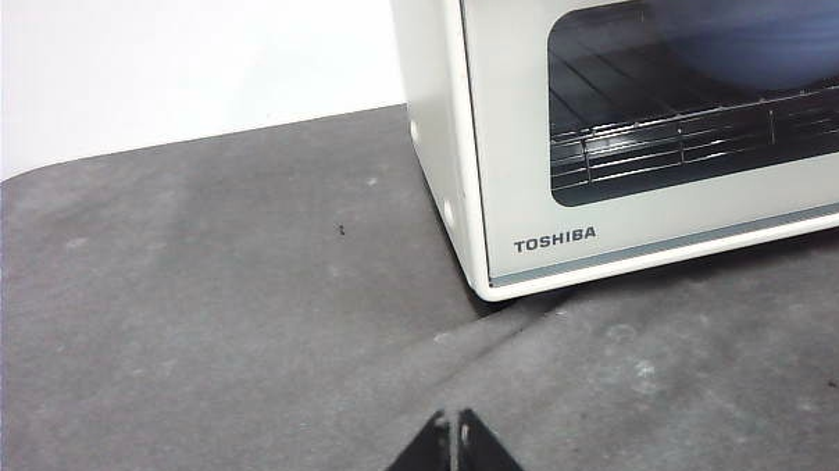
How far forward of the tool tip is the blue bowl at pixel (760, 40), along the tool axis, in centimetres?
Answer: about 21.2 centimetres
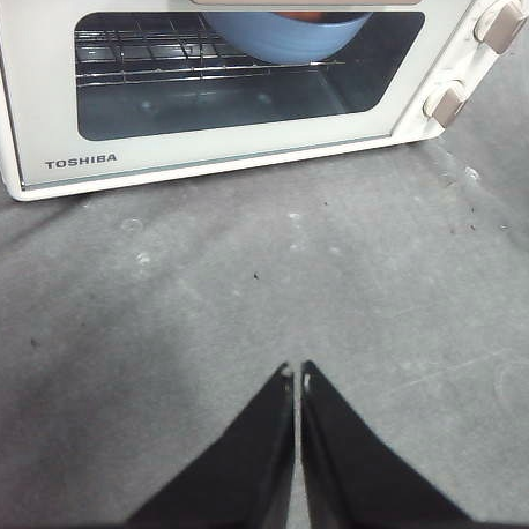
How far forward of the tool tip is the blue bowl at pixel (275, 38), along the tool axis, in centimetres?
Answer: about 25.1 centimetres
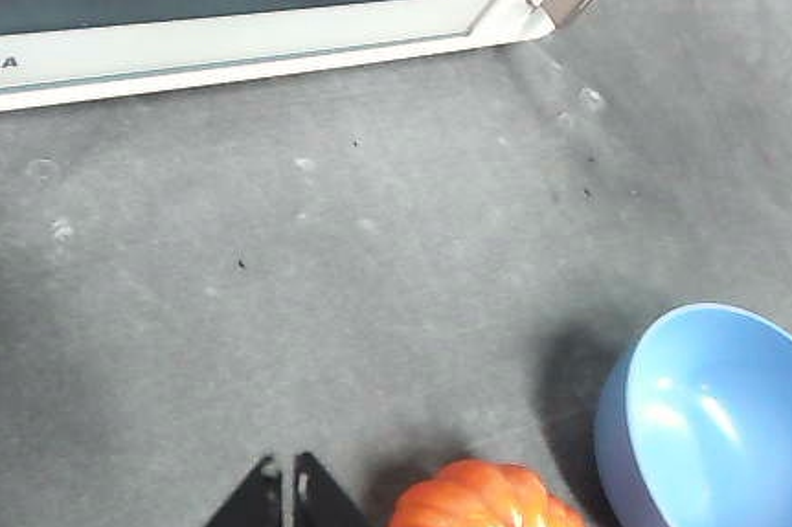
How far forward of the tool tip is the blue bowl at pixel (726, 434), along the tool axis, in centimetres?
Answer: about 25.9 centimetres
